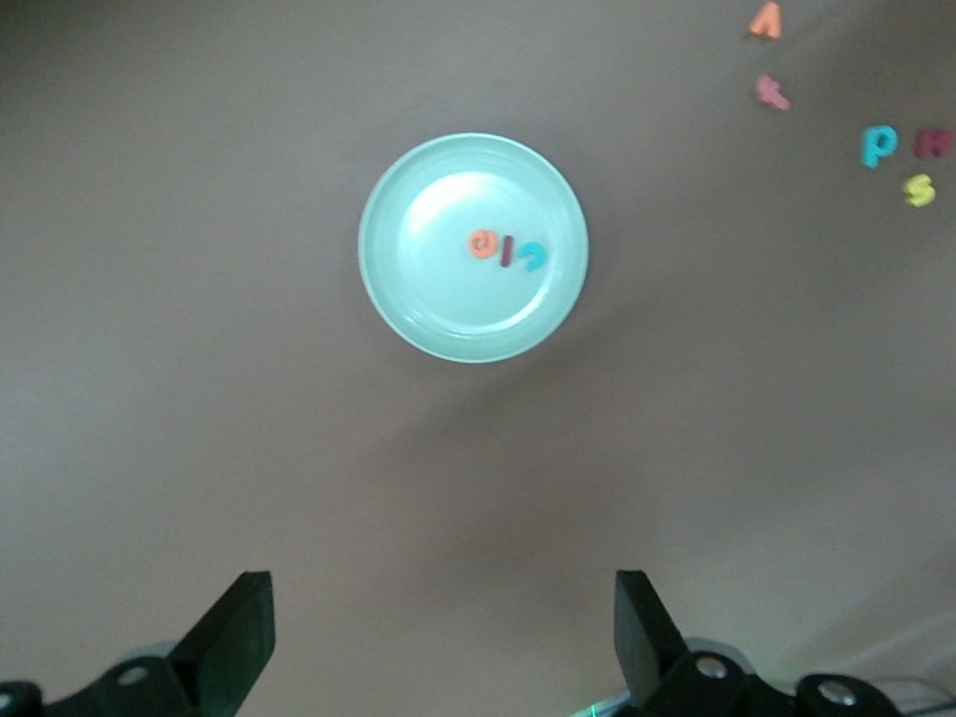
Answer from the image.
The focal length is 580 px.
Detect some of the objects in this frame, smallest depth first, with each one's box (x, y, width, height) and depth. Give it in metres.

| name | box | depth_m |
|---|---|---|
| blue letter | [862, 125, 37, 44] | 0.500 |
| orange letter | [469, 230, 28, 28] | 0.517 |
| light turquoise plate | [358, 134, 231, 229] | 0.518 |

